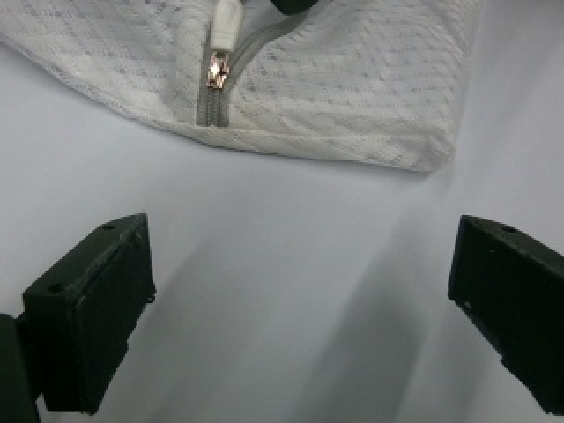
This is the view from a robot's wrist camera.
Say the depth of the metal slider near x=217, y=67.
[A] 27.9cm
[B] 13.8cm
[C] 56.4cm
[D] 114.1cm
B
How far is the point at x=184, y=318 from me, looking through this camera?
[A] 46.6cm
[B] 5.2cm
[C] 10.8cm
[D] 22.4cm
C
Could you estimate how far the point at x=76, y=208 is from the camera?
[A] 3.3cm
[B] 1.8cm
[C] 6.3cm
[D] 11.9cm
D
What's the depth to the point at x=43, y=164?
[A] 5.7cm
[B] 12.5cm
B
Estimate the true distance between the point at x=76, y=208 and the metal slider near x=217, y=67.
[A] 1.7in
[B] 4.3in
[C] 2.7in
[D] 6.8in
C
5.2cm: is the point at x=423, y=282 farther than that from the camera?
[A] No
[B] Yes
B
